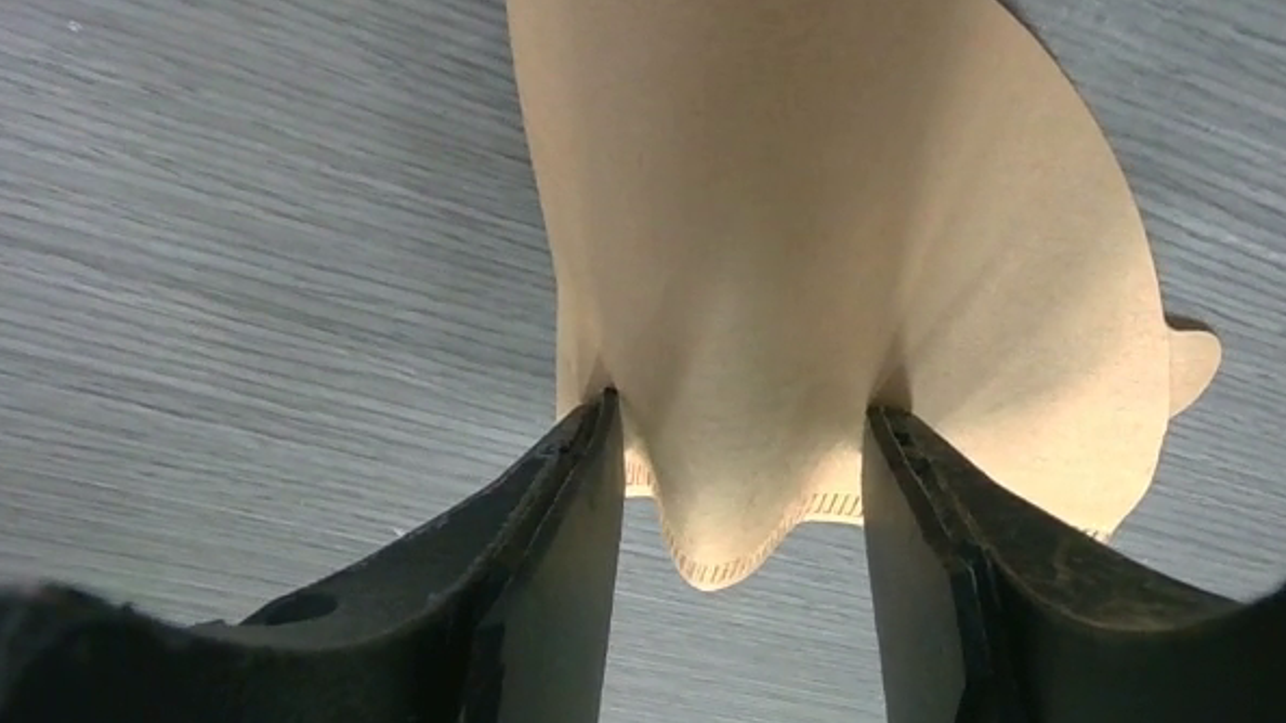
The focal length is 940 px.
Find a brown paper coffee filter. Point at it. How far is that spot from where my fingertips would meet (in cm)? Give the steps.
Where the fingertips would meet: pixel (746, 425), depth ≈ 14.9 cm
Brown paper coffee filter: pixel (845, 226), depth ≈ 12.0 cm
Ahead = object depth - fingertip depth = 12.0 - 14.9 = -2.9 cm
Right of the fingertips ≈ 1.3 cm
Down from the fingertips ≈ -2.9 cm
Straight-line distance = sqrt(ahead^2 + right^2 + down^2) = sqrt((-2.9)^2 + 1.3^2 + (-2.9)^2) = 4.3 cm
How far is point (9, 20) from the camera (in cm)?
10.3
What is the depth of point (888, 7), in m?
0.100
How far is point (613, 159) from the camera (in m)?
0.113
